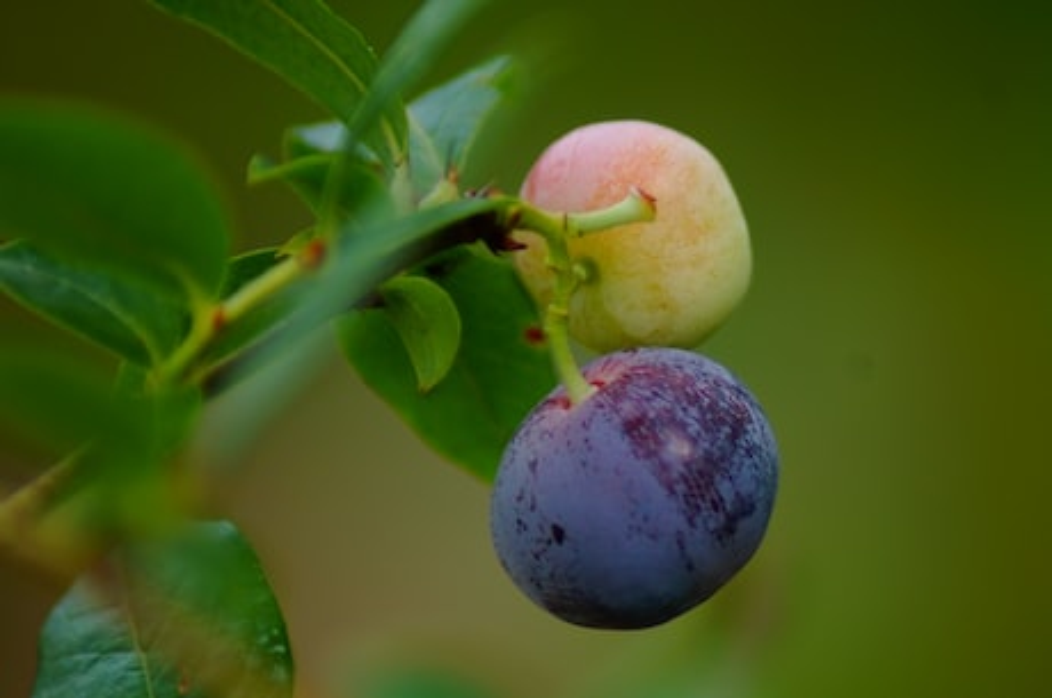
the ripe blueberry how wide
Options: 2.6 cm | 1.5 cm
1.5 cm

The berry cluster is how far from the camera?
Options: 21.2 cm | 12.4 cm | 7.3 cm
12.4 cm

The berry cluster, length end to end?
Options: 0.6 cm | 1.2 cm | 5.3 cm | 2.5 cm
2.5 cm

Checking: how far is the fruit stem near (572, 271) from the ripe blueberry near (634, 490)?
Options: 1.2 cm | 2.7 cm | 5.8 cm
1.2 cm

